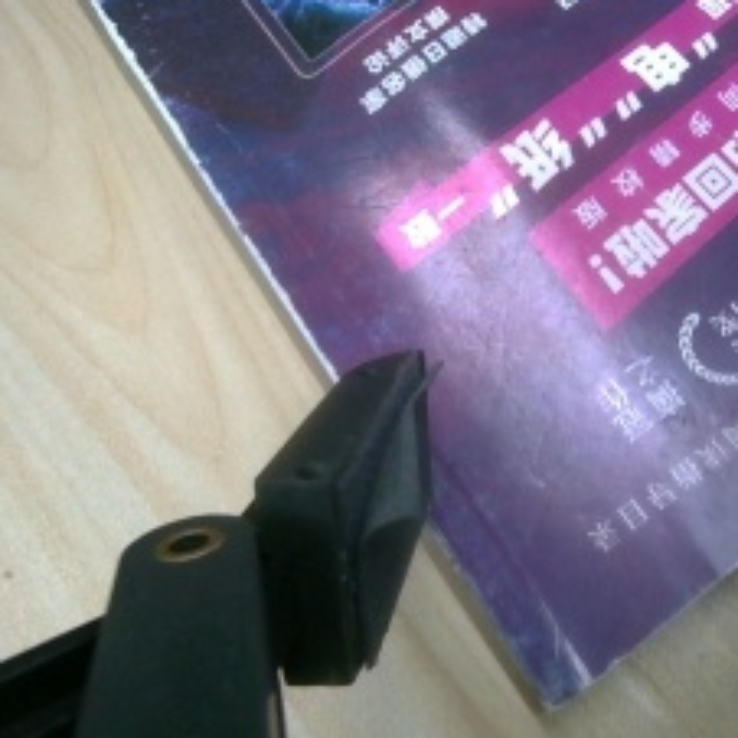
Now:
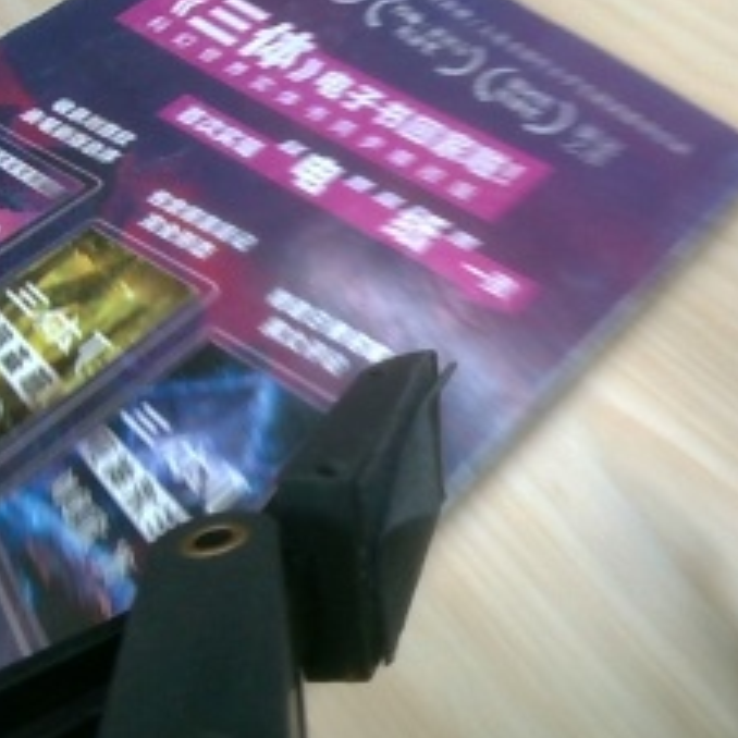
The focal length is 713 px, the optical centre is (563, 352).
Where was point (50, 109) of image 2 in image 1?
out of view
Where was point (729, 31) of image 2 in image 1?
out of view
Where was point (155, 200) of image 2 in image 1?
out of view
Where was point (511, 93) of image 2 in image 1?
out of view
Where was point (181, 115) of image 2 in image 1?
out of view
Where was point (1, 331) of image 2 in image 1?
out of view
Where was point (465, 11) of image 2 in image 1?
out of view
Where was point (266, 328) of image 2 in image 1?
out of view
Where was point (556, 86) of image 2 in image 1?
out of view
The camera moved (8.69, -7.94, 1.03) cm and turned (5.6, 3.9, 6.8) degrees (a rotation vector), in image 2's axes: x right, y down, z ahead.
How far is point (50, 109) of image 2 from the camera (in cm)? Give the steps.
Match in image 1: out of view, so can't triangulate
Depth: about 18.7 cm
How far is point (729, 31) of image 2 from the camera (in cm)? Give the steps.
Match in image 1: out of view, so can't triangulate
Depth: about 21.8 cm
